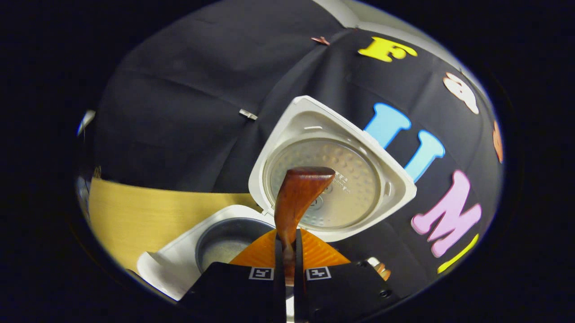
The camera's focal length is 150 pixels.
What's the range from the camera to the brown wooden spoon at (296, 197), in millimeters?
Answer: Around 94 mm.
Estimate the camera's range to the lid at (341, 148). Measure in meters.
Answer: Around 0.172 m.
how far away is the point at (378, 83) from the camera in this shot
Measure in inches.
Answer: Around 17.1 in.
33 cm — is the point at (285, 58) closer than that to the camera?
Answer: Nope.
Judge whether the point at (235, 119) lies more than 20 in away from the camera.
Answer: Yep.
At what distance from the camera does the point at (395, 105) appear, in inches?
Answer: Around 16.3 in.
